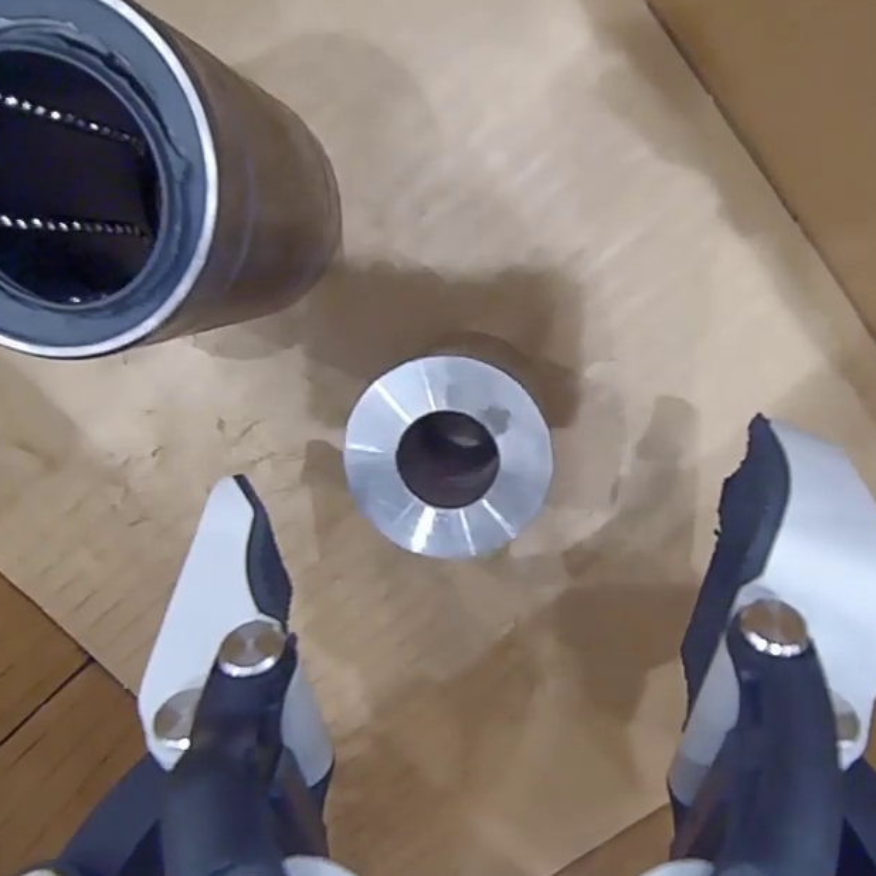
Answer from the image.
the small silver metal bushing width: 1.4 in
nearer the camera, the open cardboard box or the dark cylindrical linear bearing: The dark cylindrical linear bearing
the small silver metal bushing distance from lens: 5.1 in
